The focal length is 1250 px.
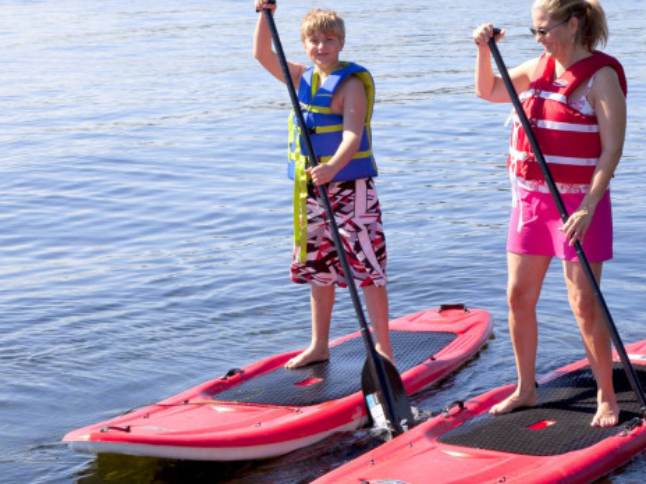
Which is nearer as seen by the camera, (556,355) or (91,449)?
(91,449)

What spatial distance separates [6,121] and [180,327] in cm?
1038

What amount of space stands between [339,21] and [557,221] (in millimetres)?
1640

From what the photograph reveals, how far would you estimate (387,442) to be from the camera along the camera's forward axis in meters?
6.08

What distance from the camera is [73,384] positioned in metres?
7.85

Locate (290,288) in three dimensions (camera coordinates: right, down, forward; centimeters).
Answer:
(-25, 36, 975)

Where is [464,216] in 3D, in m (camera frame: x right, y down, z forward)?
(1.35, -0.25, 11.83)

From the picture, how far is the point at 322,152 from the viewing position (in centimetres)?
675

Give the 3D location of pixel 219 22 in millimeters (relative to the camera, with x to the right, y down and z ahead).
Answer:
(-2691, -5697, 32438)

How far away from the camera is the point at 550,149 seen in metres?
5.84

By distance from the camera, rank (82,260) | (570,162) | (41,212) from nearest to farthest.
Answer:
1. (570,162)
2. (82,260)
3. (41,212)

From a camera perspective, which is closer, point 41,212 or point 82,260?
point 82,260

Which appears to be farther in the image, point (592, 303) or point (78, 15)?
point (78, 15)

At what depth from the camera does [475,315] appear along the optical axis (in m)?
8.43

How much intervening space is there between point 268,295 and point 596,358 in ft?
12.9

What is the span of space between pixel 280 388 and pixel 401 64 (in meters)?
16.3

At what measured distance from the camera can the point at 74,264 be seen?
10581 mm

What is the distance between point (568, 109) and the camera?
5.73 metres

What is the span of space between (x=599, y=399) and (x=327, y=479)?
1.55m

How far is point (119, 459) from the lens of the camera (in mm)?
6559

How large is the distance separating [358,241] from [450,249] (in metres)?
4.05

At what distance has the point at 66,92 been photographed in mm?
21141

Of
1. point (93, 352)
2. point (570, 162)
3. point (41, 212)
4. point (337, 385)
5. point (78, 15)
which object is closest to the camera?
point (570, 162)
